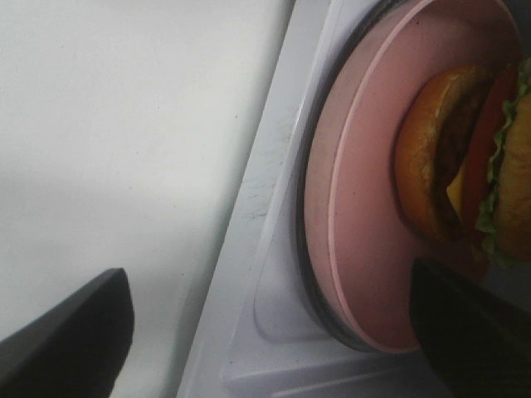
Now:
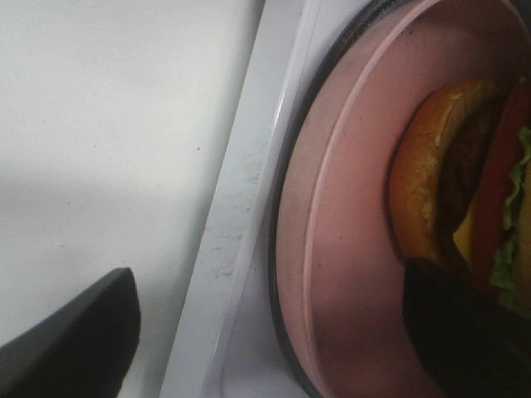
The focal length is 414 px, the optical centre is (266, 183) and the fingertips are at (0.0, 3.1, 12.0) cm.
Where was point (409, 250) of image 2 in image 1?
[410, 210]
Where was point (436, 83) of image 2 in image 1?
[437, 67]
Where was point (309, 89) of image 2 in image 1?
[334, 64]
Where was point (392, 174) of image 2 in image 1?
[398, 144]
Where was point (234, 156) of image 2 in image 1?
[269, 120]
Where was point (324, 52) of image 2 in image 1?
[347, 34]
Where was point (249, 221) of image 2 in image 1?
[281, 172]
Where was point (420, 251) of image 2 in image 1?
[419, 209]
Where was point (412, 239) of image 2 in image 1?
[413, 197]
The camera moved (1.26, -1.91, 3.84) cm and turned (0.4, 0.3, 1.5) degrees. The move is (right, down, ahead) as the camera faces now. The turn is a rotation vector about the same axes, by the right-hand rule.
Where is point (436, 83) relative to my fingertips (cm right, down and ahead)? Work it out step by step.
In image 1: (437, 67)
Lens distortion: small
Without the rotation = (437, 67) rotated by (-0.4, -0.3, -1.5) degrees = (431, 66)
Parallax in y = 66 - 83 = -17 px
Pixels from centre = 66 - 183 = -117 px
Depth = (focal length × move down - pixels from centre × move ahead) / parallax = (414 × (-1.91) - (-117) × 3.84) / (-17) = (-790.74 - (-449.28)) / (-17) = -341.46 / (-17) = 20.1 cm
Right of the camera = (x - centre x) × depth / focal length = (436 - 266) × 20.1 / 414 = 8.3 cm
Down from the camera = (y - centre y) × depth / focal length = (83 - 183) × 20.1 / 414 = -4.9 cm
Offset = (right, down, depth) - fingertips = (8.3, -4.9, 20.1) - (0.0, 3.1, 12.0) = (8.3, -8.0, 8.1) cm
Between the fingers? no
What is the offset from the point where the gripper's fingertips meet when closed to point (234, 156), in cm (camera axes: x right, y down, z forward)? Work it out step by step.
In image 1: (269, 120)
Lens distortion: small
Without the rotation = (269, 120) rotated by (-0.4, -0.3, -1.5) degrees = (265, 123)
Parallax in y = 123 - 156 = -33 px
Pixels from centre = 123 - 183 = -60 px
Depth = (focal length × move down - pixels from centre × move ahead) / parallax = (414 × (-1.91) - (-60) × 3.84) / (-33) = (-790.74 - (-230.4)) / (-33) = -560.34 / (-33) = 17.0 cm
Right of the camera = (x - centre x) × depth / focal length = (234 - 266) × 17.0 / 414 = -1.3 cm
Down from the camera = (y - centre y) × depth / focal length = (156 - 183) × 17.0 / 414 = -1.1 cm
Offset = (right, down, depth) - fingertips = (-1.3, -1.1, 17.0) - (0.0, 3.1, 12.0) = (-1.3, -4.2, 5.0) cm
Between the fingers? no
